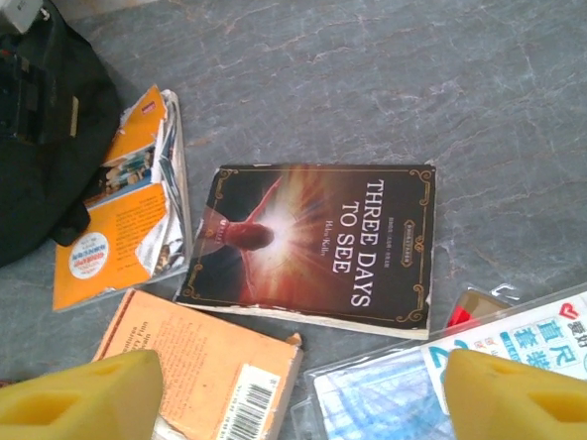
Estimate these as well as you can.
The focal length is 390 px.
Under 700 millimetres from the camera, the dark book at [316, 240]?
yes
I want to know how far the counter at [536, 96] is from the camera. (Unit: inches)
12.8 inches
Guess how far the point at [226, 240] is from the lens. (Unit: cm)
35.3 centimetres
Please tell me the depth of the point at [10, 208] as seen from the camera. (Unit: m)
0.378 metres
